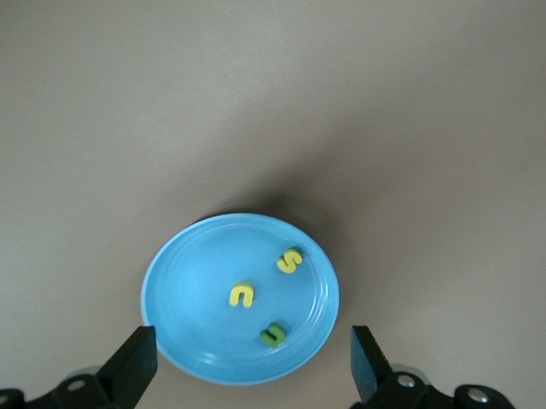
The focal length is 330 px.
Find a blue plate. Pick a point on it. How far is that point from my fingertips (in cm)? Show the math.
Where the fingertips would meet: at (254, 333), depth: about 16.4 cm
Blue plate: at (209, 336), depth: about 35.7 cm
Forward = object depth - fingertip depth = 35.7 - 16.4 = 19.3 cm
Right of the fingertips: about -6.1 cm
Down from the fingertips: about 7.7 cm
Straight-line distance = sqrt(forward^2 + right^2 + down^2) = sqrt(19.3^2 + (-6.1)^2 + 7.7^2) = 21.7 cm
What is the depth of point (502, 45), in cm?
30.5
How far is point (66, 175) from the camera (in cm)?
30.6
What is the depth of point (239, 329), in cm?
35.8
